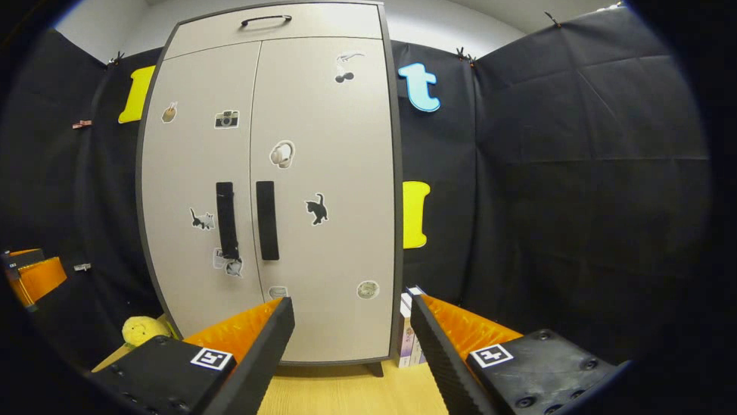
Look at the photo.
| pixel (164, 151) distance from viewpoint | 33.8 centimetres. |
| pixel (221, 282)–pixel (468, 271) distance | 110.6 centimetres. |
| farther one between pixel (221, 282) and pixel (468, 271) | Pixel (468, 271). |
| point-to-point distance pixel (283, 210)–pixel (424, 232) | 74.2 centimetres. |
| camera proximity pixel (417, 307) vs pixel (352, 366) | Pixel (417, 307). |
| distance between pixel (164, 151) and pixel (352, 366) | 75.8 centimetres. |
